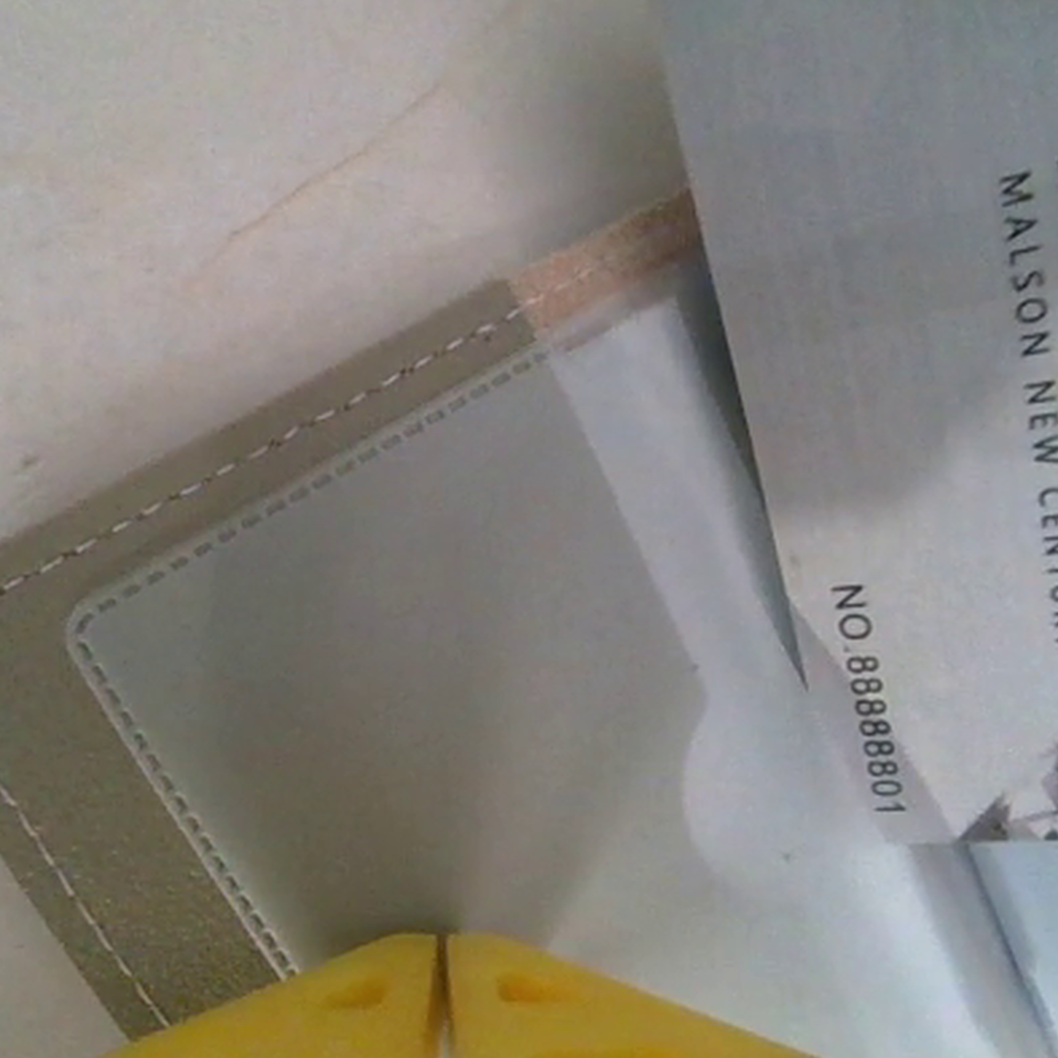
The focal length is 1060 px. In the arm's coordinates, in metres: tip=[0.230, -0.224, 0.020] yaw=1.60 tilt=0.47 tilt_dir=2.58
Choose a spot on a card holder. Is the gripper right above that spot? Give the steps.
Card holder: pixel (22, 731)
Spot straight below the gripper: (427, 968)
Gap right in the image ≈ -0.034 m
Gap up in the image ≈ 0.024 m
Image right, in the arm's axes = (cos(yaw), sin(yaw)) = (cos(1.60), sin(1.60)) = (-0.029, 1.000)
Image up, in the arm's axes = (-sin(yaw), cos(yaw)) = (-1.000, -0.029)
Move = gap right * image right + gap up * image up = -0.034 * (-0.029, 1.000) + 0.024 * (-1.000, -0.029) = (-0.023, -0.035) m
Target = tip + move = (0.230, -0.224) + (-0.023, -0.035) = (0.207, -0.259) m
Distance to move = sqrt((-0.023)^2 + (-0.035)^2) = 0.042 m
Lined up (within 0.02 m)? 0.042 >= 0.02, so no
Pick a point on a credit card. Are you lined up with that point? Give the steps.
Credit card: pixel (959, 355)
Spot straight below the gripper: (427, 968)
Gap right in the image ≈ 0.037 m
Gap up in the image ≈ 0.053 m
Image right, in the arm's axes = (cos(yaw), sin(yaw)) = (cos(1.60), sin(1.60)) = (-0.029, 1.000)
Image up, in the arm's axes = (-sin(yaw), cos(yaw)) = (-1.000, -0.029)
Move = gap right * image right + gap up * image up = 0.037 * (-0.029, 1.000) + 0.053 * (-1.000, -0.029) = (-0.054, 0.035) m
Target = tip + move = (0.230, -0.224) + (-0.054, 0.035) = (0.176, -0.189) m
Distance to move = sqrt((-0.054)^2 + 0.035^2) = 0.064 m
Lined up (within 0.02 m)? 0.064 >= 0.02, so no
